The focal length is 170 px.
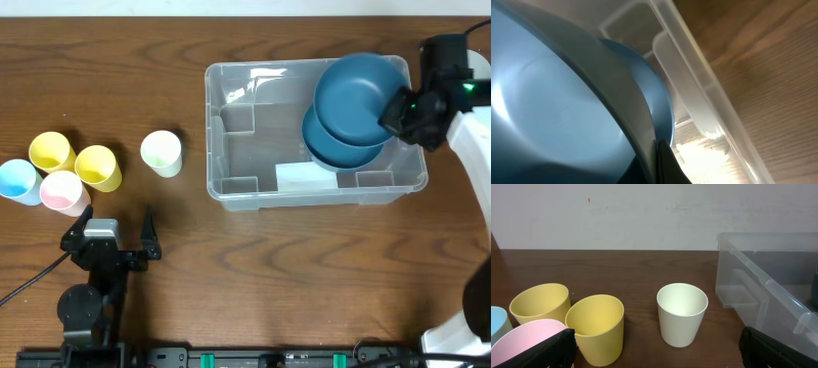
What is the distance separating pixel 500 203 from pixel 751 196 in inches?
31.32

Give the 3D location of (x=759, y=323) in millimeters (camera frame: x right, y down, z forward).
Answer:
(158, 71, 257)

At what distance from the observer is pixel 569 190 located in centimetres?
52.4

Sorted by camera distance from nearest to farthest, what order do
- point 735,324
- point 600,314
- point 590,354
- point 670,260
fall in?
point 590,354 < point 600,314 < point 735,324 < point 670,260

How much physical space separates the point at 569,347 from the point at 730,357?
0.826ft

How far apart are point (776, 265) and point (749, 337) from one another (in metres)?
0.38

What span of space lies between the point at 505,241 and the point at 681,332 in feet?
2.37

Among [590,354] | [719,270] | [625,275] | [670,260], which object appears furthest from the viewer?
[670,260]

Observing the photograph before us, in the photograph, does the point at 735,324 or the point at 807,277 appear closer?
the point at 735,324

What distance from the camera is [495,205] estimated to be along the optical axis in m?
0.55

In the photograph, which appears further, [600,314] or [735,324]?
[735,324]

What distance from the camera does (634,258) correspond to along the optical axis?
1.827 ft

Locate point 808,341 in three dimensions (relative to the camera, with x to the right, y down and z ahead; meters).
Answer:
(0.159, 0.068, 0.176)

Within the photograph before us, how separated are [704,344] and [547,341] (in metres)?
0.26

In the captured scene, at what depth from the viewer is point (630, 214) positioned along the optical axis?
55.7 centimetres

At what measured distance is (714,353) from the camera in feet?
0.89

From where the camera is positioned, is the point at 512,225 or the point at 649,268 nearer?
the point at 649,268

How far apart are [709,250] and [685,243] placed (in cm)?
9.4

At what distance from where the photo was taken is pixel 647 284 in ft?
1.42

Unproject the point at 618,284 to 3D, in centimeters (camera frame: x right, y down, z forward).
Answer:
(-9.1, 2.2, 43.2)

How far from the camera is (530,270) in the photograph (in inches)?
19.54

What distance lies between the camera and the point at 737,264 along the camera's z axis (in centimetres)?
29.0

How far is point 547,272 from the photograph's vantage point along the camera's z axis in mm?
484
